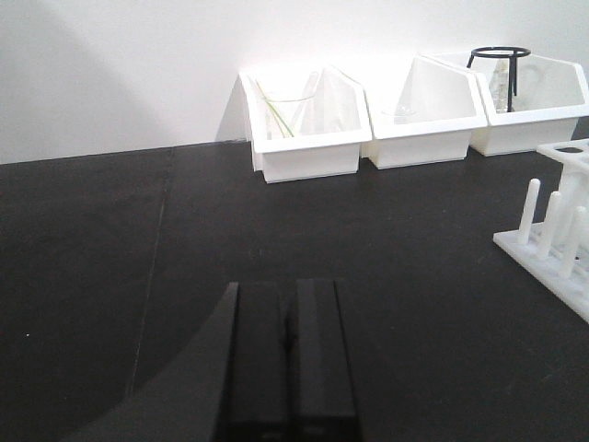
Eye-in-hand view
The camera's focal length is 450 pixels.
the spot at pixel (75, 191)–the spot at pixel (521, 401) distance (cm) = 57.8
sensor-to-spot at pixel (565, 38) distance (cm) = 81.7
nearer to lens (the spot at pixel (158, 393) / the spot at pixel (145, 284)) = spot at pixel (158, 393)
the spot at pixel (521, 401) vs the spot at pixel (390, 400) closest = spot at pixel (390, 400)
the spot at pixel (507, 302) or the spot at pixel (75, 191) farther away = spot at pixel (75, 191)
the spot at pixel (565, 38) ↔ the spot at pixel (507, 302) distance (cm) = 66.6
the spot at pixel (390, 400) ↔ the spot at pixel (158, 393) distance (cm) = 3.7
